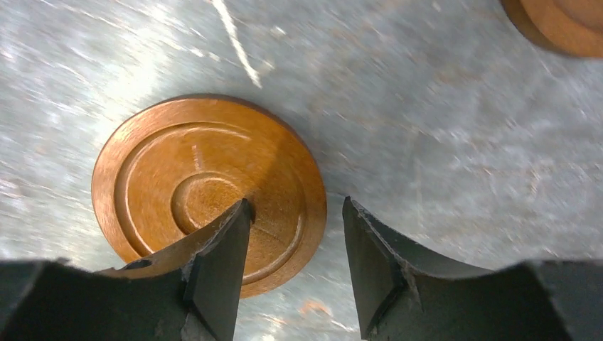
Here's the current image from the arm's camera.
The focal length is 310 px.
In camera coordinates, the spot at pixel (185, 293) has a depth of 6.5 cm.
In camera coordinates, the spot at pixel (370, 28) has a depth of 12.5 cm.
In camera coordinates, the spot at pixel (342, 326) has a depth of 19.4 cm.
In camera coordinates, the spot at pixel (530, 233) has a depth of 16.9 cm.
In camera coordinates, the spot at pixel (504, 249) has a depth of 17.3 cm.
